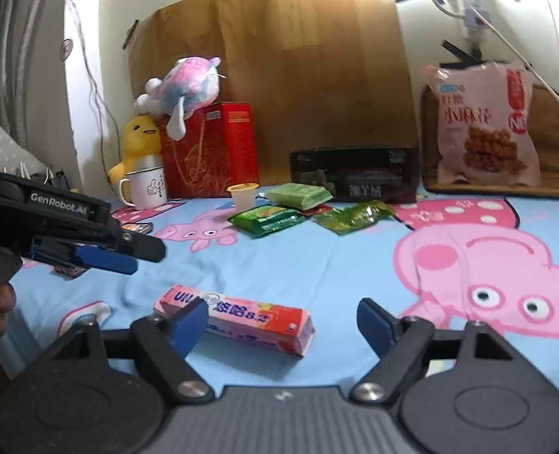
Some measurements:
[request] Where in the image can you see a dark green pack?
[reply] <266, 217>
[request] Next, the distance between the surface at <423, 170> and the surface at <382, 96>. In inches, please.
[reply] 6.9
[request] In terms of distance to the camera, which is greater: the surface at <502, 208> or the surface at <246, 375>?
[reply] surface at <502, 208>
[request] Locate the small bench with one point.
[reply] No small bench in this image.
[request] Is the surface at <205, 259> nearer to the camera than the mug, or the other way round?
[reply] surface at <205, 259>
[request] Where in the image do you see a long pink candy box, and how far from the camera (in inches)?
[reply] <247, 320>, 7.0 inches
